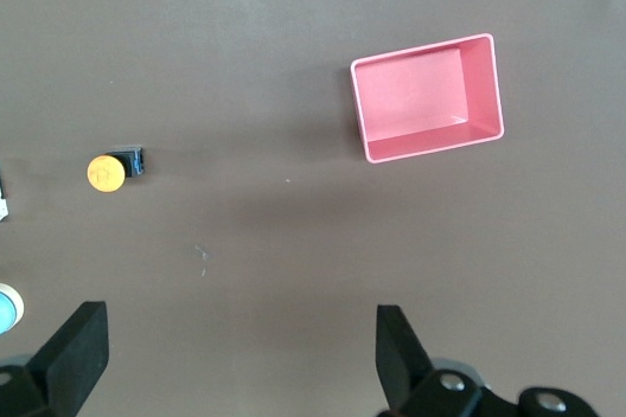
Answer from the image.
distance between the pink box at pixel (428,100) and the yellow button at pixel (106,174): 36.8 cm
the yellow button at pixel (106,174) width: 3.8 cm
